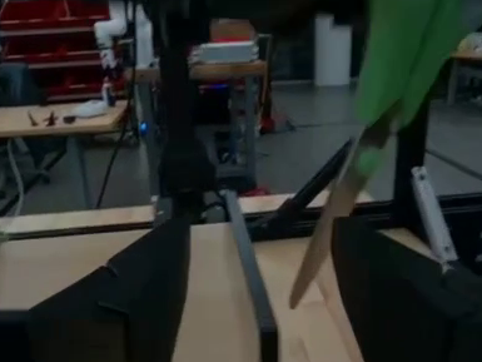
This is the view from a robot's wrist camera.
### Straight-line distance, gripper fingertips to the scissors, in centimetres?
~8 cm

